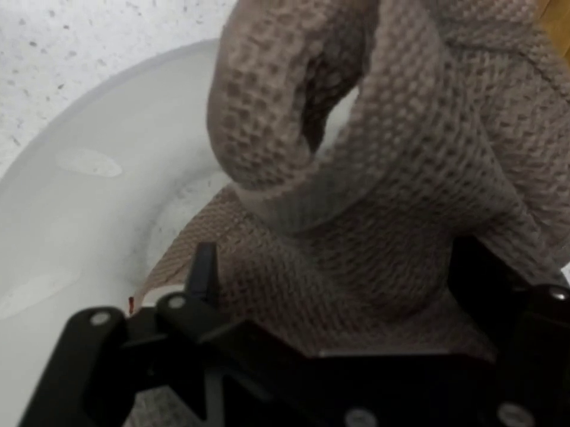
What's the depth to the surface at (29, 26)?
I'd estimate 181 mm.

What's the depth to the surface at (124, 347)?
I'd estimate 103 mm.

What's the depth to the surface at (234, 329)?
I'd estimate 95 mm.

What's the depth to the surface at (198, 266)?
I'd estimate 132 mm.

